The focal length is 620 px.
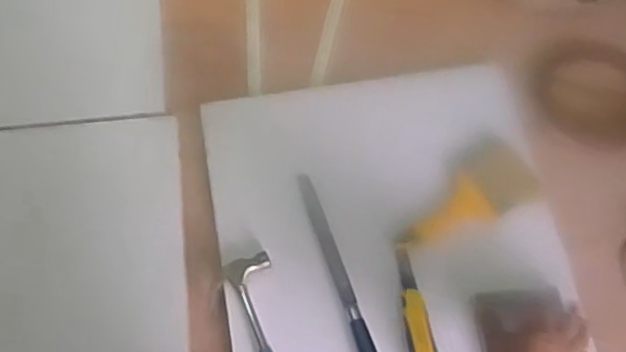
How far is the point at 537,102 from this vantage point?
0.96 meters

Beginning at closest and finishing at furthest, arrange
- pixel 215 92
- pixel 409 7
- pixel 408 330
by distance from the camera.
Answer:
pixel 408 330
pixel 215 92
pixel 409 7

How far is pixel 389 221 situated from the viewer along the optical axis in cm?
84.6

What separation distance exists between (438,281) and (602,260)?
0.25 m

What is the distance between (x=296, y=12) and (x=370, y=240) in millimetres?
423

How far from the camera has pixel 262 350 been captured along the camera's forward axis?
0.79 metres

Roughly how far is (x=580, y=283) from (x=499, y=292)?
162 millimetres

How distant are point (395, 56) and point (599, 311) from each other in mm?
475

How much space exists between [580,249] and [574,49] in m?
0.29

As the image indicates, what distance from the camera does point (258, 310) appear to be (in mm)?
819

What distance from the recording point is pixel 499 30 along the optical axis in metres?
0.97

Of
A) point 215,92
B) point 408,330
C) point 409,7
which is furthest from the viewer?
point 409,7

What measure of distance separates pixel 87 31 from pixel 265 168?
0.47 metres

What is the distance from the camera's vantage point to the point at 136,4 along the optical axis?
3.557 ft

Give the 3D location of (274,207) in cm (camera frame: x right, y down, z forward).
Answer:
(-5.4, 4.4, 84.8)

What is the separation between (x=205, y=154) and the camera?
2.884ft

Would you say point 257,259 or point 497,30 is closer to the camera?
point 257,259

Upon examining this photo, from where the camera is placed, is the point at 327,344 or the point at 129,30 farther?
the point at 129,30

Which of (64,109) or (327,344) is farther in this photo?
(64,109)

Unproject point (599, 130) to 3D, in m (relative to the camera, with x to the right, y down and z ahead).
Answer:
(0.413, -0.066, 0.926)

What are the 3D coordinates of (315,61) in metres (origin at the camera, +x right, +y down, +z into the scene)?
(0.003, -0.184, 0.998)

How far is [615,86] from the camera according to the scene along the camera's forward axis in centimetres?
91.1

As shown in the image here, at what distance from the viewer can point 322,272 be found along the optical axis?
33.00 inches
